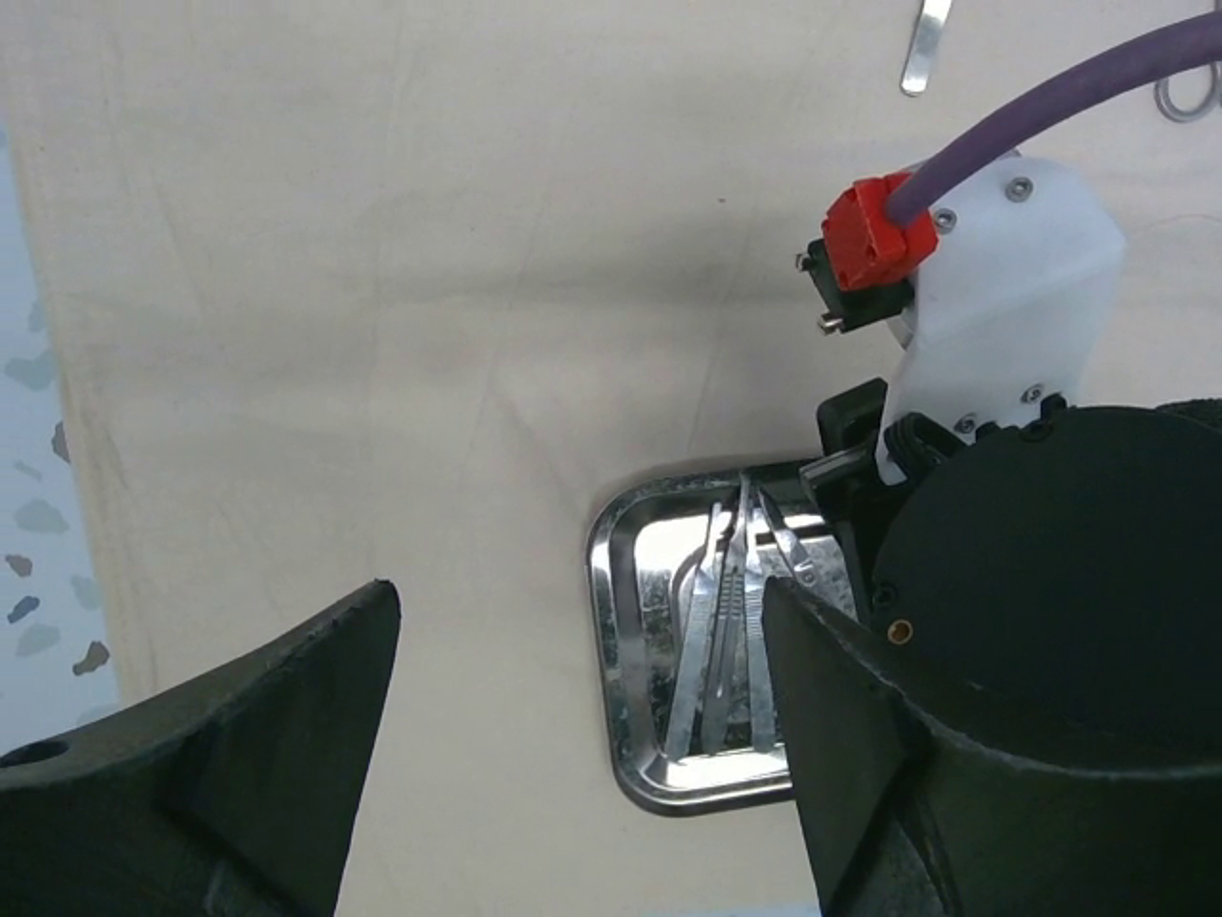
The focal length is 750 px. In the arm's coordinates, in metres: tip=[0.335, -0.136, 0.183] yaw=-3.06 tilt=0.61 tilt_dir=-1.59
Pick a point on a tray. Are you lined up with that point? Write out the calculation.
Tray: pixel (646, 539)
Spot straight below the gripper: (569, 430)
Gap right in the picture: about 0.032 m
Gap up in the picture: about -0.048 m
Picture right, in the arm's axes = (cos(yaw), sin(yaw)) = (cos(-3.06), sin(-3.06)) = (-0.997, -0.082)
Picture up, in the arm's axes = (-sin(yaw), cos(yaw)) = (0.082, -0.997)
Move = gap right * picture right + gap up * picture up = 0.032 * (-0.997, -0.082) + (-0.048) * (0.082, -0.997) = (-0.036, 0.045) m
New position = tip + move = (0.335, -0.136) + (-0.036, 0.045) = (0.299, -0.091) m
Distance to move = sqrt((-0.036)^2 + 0.045^2) = 0.058 m
Lined up (within 0.02 m)? 0.058 >= 0.02, so no
